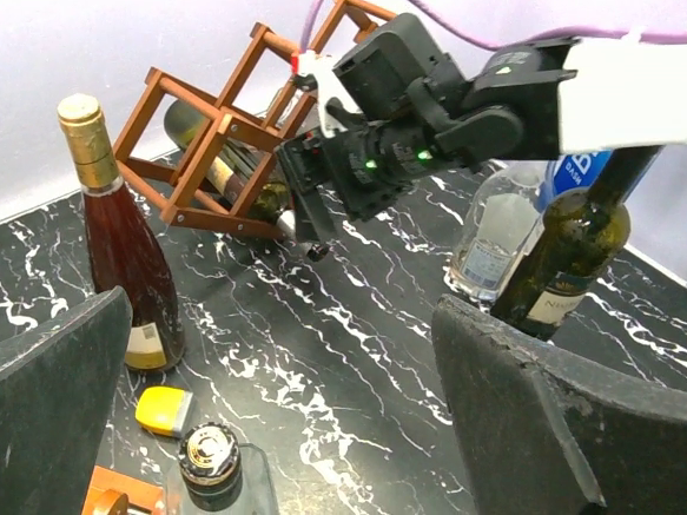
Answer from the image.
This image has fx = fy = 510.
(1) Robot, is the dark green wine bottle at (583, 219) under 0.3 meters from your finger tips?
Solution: No
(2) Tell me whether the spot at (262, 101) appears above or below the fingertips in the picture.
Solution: Above
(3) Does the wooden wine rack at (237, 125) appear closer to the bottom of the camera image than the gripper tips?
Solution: No
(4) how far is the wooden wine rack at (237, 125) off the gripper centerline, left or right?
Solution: 44 millimeters left
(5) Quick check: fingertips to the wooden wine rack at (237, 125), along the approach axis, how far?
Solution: 317 millimeters
